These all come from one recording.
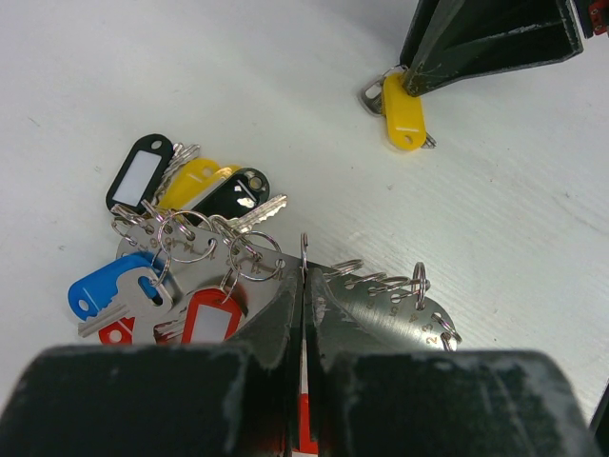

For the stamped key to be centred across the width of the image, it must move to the right.
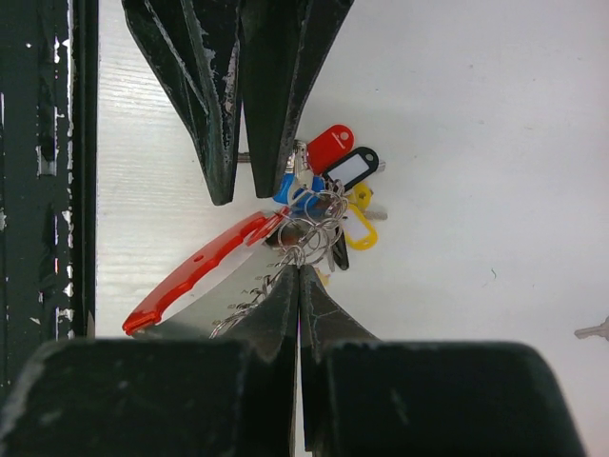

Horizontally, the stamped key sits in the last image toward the right.
